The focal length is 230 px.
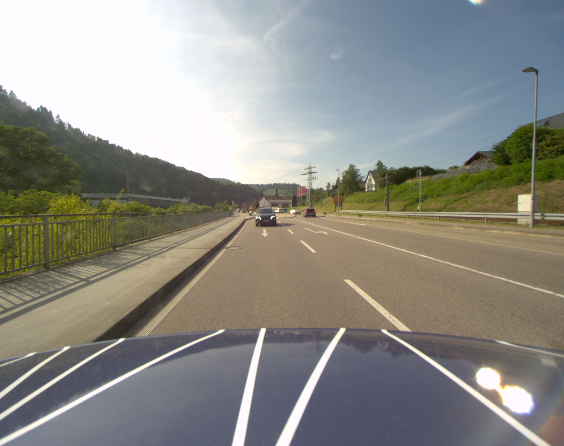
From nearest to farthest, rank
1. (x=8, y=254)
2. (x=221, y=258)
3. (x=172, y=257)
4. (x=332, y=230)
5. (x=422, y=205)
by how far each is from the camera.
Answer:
(x=8, y=254)
(x=172, y=257)
(x=221, y=258)
(x=332, y=230)
(x=422, y=205)

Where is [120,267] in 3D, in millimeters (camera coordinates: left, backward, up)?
(4215, -5831, -1137)

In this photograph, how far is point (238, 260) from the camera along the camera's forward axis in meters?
7.79

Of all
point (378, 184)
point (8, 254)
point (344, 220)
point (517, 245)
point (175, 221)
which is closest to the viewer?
point (8, 254)

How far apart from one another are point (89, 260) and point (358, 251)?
9169mm

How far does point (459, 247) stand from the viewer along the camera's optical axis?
9.53 m

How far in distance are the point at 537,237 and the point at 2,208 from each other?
59.2 meters

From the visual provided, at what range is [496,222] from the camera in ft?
61.1

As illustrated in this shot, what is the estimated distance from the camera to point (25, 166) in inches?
2205

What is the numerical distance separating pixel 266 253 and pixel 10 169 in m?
88.9

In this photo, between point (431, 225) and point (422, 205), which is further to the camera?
point (422, 205)

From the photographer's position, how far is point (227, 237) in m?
12.2

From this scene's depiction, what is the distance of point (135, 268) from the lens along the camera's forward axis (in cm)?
584

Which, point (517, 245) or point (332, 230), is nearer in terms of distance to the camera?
point (517, 245)

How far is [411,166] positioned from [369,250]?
85.3m

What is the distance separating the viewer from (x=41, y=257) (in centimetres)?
476

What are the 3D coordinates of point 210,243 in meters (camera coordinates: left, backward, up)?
(3.20, -10.22, -0.88)

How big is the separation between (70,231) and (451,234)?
16.3 m

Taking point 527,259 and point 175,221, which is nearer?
point 527,259

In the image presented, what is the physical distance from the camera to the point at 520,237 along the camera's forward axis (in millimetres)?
11623

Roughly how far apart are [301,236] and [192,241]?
591 cm

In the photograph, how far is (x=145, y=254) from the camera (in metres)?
7.40

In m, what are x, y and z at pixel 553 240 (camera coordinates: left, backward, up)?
(-10.80, -10.40, -0.65)
